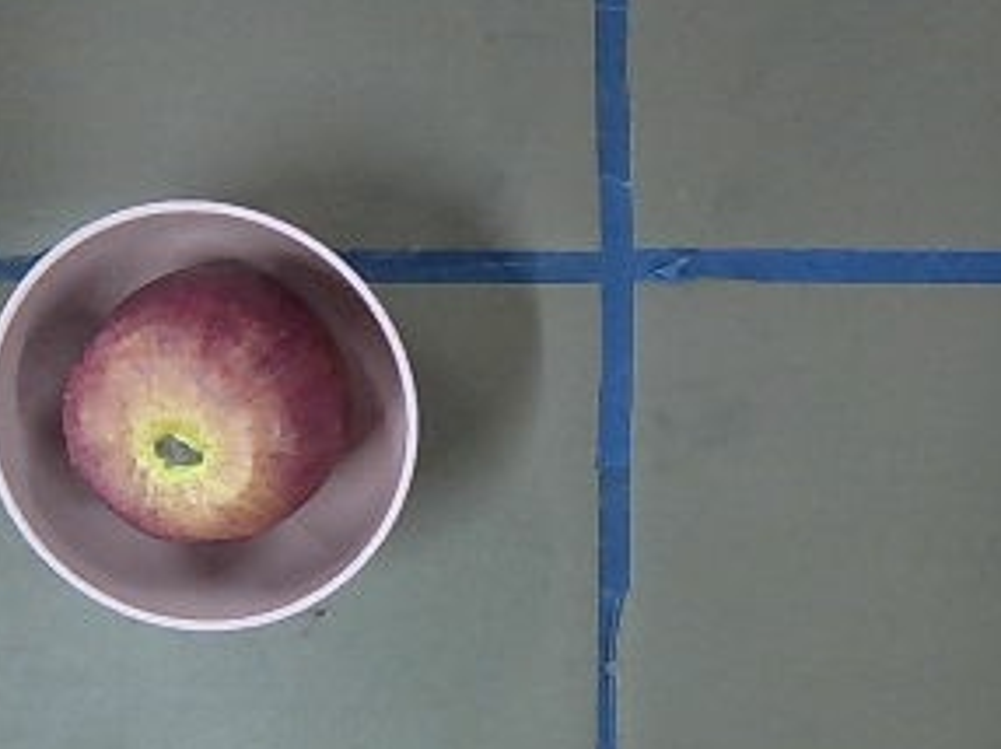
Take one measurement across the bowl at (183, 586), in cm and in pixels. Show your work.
True size ≈ 12.3 cm
Endpoints: (197, 201), (197, 628)
Size in the image = 628 - 201 = 427 px
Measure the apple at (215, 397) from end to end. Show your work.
True size ≈ 7.7 cm
Endpoints: (109, 504), (307, 306)
Size in the image = √((307 - 109)² + (504 - 306)²) = 280 px
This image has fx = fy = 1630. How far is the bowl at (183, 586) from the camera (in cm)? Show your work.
Distance from the camera = focal length × true size / size in the image = 1630 × 12.3 / 427 = 47.0 cm
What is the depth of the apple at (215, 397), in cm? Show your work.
Distance from the camera = focal length × true size / size in the image = 1630 × 7.7 / 280 = 44.8 cm
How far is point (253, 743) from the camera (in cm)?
52.3
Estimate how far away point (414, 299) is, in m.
0.500
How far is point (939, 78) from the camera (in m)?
0.488
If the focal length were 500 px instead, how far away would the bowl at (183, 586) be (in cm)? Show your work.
Distance from the camera = focal length × true size / size in the image = 500 × 12.3 / 427 = 14.4 cm
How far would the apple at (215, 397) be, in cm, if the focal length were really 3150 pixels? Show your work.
Distance from the camera = focal length × true size / size in the image = 3150 × 7.7 / 280 = 86.6 cm
